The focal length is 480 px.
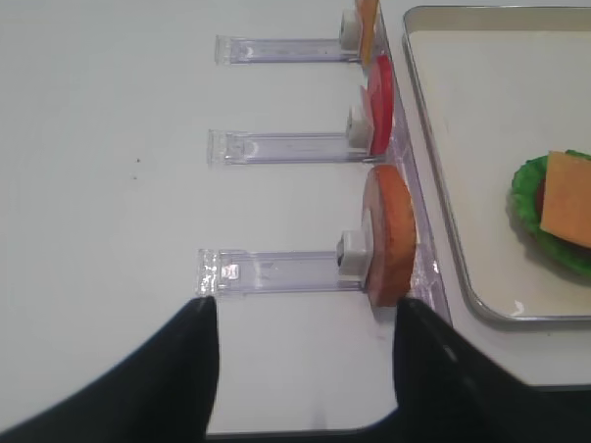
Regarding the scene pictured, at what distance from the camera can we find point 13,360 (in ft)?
1.096

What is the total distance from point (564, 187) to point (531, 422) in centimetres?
34.5

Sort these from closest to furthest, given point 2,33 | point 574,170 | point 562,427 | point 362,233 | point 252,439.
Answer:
point 562,427 → point 252,439 → point 362,233 → point 574,170 → point 2,33

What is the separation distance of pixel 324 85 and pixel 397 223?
24.5cm

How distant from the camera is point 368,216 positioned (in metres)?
0.337

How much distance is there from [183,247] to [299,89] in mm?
206

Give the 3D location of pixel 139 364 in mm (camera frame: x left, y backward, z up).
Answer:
(27, -86, -25)

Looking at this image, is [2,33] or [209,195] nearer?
[209,195]

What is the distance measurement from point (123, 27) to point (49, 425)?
21.37 inches

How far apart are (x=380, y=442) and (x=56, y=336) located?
0.756 feet

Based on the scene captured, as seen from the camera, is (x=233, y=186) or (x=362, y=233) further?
(x=233, y=186)

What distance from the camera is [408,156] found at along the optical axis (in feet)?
1.417

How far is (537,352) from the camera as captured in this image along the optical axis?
344 millimetres

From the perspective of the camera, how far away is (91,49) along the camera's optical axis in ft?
1.666

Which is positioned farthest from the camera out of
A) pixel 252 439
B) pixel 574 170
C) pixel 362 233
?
pixel 574 170

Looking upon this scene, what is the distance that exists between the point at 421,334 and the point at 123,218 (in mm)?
344

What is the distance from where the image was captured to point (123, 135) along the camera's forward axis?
0.444 metres

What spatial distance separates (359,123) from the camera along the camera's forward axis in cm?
40.7

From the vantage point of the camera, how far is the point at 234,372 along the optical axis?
1.086ft

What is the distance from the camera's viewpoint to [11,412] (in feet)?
1.039

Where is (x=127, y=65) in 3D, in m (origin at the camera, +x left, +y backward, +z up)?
(0.173, -0.496, 0.161)

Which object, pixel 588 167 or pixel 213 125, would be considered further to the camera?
pixel 213 125

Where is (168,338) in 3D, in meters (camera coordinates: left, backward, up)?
(0.025, -0.095, -0.023)
